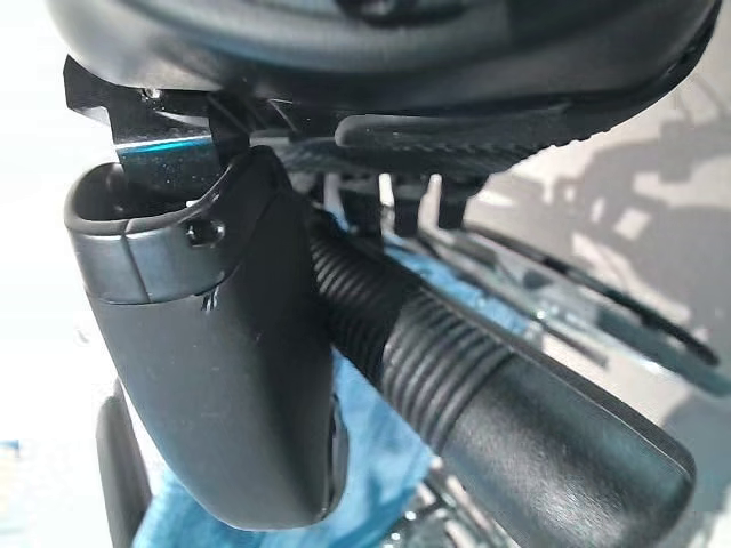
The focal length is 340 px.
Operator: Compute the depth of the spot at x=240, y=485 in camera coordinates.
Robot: Approximately 7.2 cm
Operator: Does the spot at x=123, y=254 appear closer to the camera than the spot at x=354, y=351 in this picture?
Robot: Yes
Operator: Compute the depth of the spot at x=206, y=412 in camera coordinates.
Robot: Approximately 6.4 cm
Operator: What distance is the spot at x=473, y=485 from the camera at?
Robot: Approximately 6.7 cm
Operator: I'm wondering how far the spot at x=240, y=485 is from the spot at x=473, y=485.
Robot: Approximately 4.8 cm
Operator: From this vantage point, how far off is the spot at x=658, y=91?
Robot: Approximately 5.8 cm
